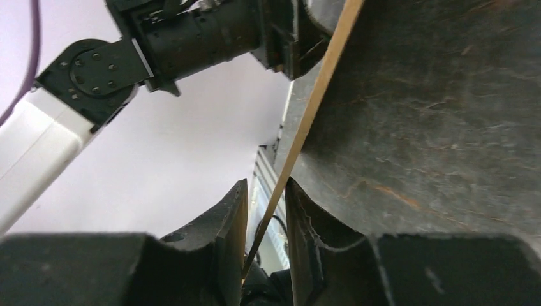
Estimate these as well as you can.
Input: camera to the spot at column 252, row 189 distance pls
Output: 67.7 cm.
Input: camera to the spot at column 328, row 161 distance pls
Output: 37.3 cm.
Input: camera to the spot at column 129, row 174 distance pls
Output: 55.4 cm.
